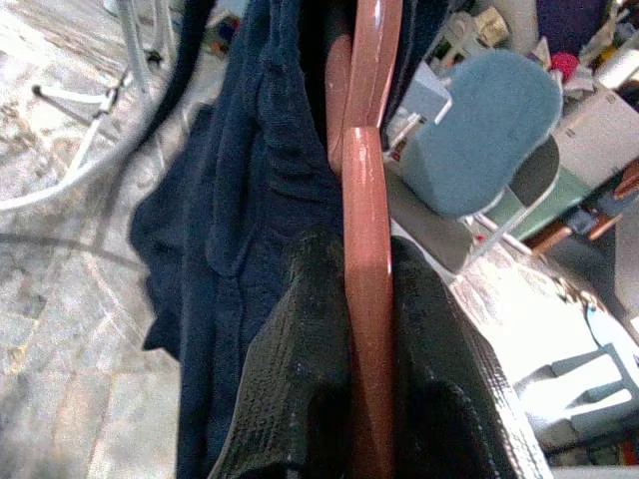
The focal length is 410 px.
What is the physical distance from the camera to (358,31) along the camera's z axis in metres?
0.087

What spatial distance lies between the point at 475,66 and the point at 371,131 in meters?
1.153

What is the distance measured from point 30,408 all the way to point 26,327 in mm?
152

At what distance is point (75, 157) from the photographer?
3.493ft

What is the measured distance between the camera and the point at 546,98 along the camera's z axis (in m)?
1.049

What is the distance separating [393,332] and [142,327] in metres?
0.925

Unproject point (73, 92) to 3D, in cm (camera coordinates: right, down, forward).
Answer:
(-72.6, -42.2, 120.2)

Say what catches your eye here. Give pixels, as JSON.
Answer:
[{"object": "pink plastic hanger", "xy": [368, 249]}]

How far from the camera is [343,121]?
3.62 inches

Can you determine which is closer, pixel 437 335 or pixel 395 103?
pixel 437 335

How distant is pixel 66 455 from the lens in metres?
0.687

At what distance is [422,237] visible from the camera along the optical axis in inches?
39.48

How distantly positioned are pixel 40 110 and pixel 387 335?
1.328 meters

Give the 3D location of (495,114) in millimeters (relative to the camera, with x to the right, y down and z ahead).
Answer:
(470, -319, 1075)

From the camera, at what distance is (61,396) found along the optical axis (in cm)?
73.1

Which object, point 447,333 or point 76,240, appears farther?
point 76,240

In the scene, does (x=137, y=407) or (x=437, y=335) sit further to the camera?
(x=137, y=407)

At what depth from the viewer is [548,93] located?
1.048 m
